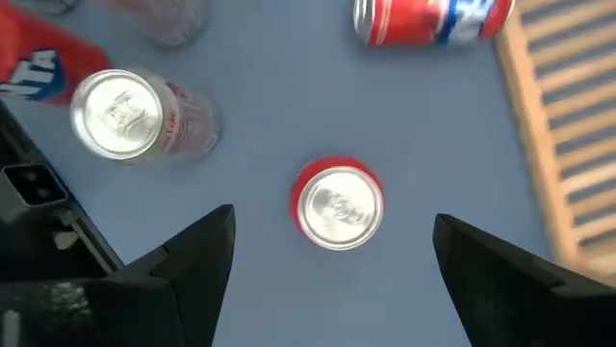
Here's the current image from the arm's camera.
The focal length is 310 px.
Query: How far to the left or right of where the gripper is pointing is the red Fanta can at <48, 59>?
Result: Approximately 205 mm to the left.
Query: quick one: wrist camera frame, up or down for the fingers to point at the red Fanta can at <48, 59>
Result: Up from the camera's view.
Query: So how far away from us is the red Fanta can at <48, 59> in this picture?
Result: 231 mm from the camera.
